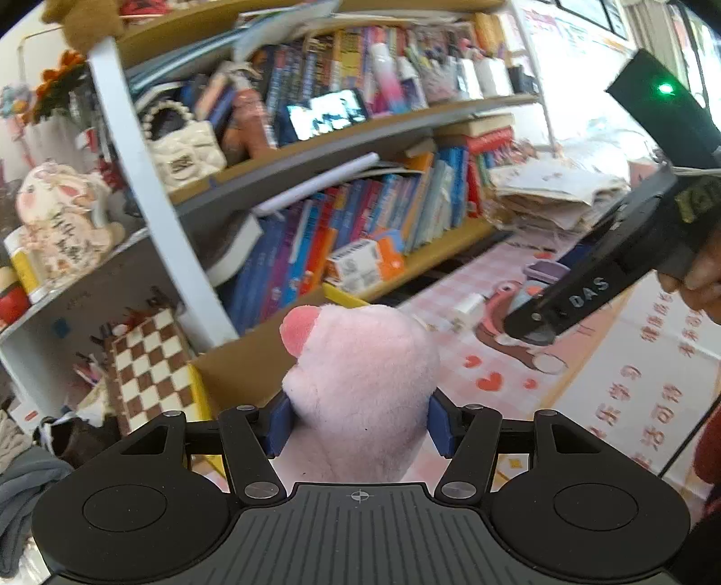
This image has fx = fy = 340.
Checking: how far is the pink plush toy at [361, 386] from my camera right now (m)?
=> 0.122 metres
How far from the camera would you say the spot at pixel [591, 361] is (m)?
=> 0.346 metres
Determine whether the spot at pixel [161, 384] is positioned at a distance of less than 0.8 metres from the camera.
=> Yes
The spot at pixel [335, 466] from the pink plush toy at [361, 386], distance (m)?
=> 0.034 metres
